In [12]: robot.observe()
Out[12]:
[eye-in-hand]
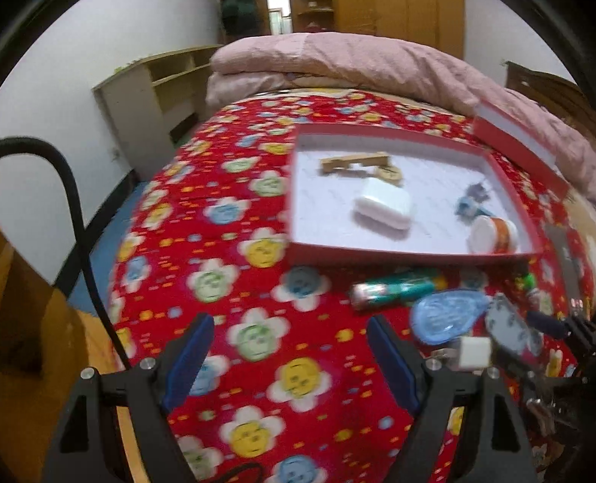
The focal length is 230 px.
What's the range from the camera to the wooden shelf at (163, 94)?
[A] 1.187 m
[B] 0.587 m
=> A
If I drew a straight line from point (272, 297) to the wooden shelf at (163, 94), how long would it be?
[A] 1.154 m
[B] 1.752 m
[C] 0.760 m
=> B
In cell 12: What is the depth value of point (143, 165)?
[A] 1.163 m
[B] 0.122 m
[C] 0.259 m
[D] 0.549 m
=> A
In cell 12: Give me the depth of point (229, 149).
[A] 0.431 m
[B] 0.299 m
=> B
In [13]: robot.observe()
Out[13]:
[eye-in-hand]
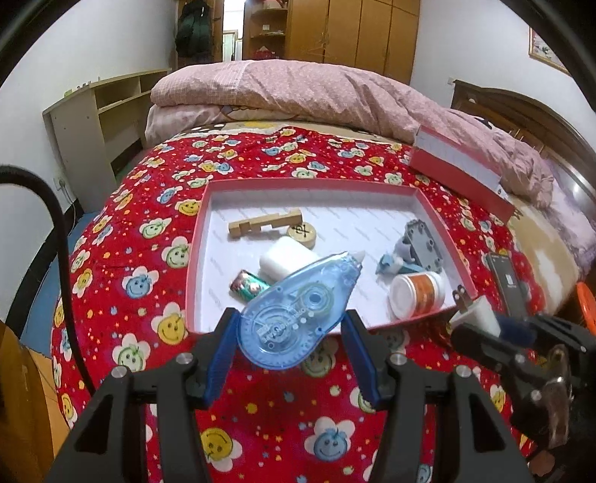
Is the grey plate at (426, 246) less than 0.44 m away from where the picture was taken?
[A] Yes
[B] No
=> A
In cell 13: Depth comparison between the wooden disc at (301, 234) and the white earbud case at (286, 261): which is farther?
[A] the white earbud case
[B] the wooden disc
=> B
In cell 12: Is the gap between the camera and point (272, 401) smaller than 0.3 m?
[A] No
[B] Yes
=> B
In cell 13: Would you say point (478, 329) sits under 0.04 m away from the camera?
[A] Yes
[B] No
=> B
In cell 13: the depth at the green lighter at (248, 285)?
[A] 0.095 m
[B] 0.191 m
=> B
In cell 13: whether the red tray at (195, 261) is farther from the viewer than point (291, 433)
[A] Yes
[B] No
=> A
